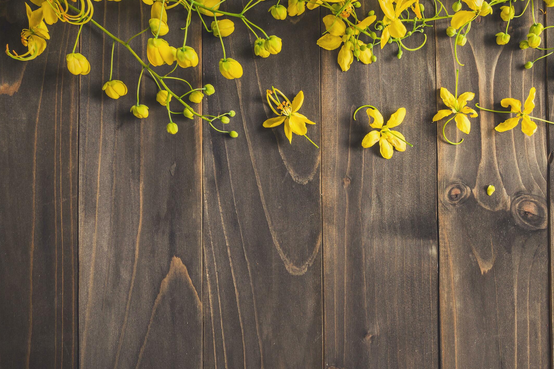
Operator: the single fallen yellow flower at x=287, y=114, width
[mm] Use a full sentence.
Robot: Measured across, the single fallen yellow flower at x=287, y=114 comes to 43 millimeters.
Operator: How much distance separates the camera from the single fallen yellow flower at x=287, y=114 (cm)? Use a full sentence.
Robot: The single fallen yellow flower at x=287, y=114 sits 40.7 centimeters from the camera.
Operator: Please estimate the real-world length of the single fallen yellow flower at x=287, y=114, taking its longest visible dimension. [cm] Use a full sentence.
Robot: The real-world length of the single fallen yellow flower at x=287, y=114 comes to approximately 6.3 centimeters.
